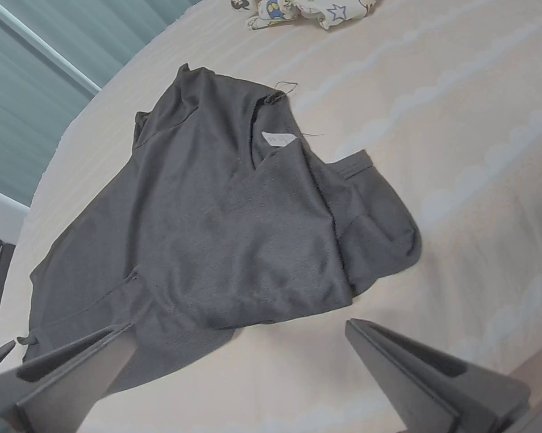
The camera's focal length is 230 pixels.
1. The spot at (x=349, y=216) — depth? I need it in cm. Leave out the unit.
13.6
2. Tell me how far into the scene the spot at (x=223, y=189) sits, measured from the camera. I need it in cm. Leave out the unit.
19.6
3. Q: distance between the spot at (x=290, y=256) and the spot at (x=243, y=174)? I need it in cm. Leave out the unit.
9.0
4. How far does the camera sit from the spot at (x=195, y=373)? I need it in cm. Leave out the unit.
14.0
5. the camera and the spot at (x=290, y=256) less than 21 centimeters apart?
Yes.
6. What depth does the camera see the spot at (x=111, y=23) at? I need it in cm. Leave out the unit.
92.9
